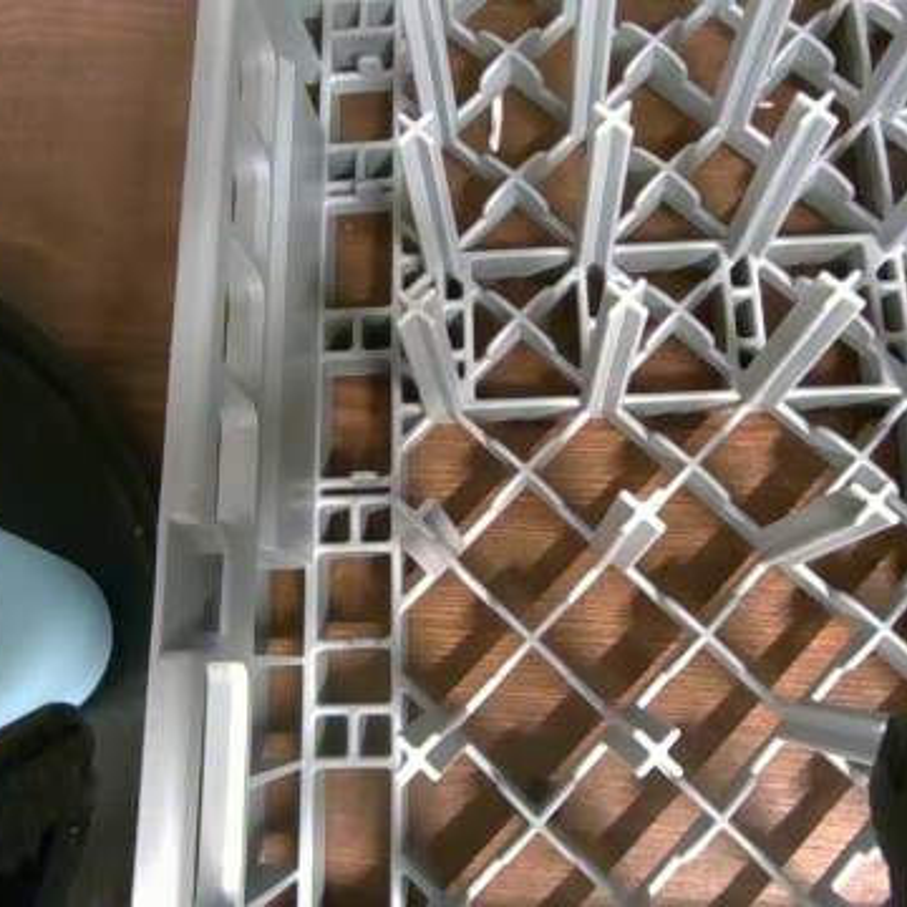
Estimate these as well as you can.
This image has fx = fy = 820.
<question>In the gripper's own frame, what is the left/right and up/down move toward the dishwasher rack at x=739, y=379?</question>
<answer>The alignment correction needed for the dishwasher rack at x=739, y=379 in the end effector's frame is 9 cm to the right and 2 cm down.</answer>
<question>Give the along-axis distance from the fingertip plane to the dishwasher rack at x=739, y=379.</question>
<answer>Approximately 19 cm.</answer>
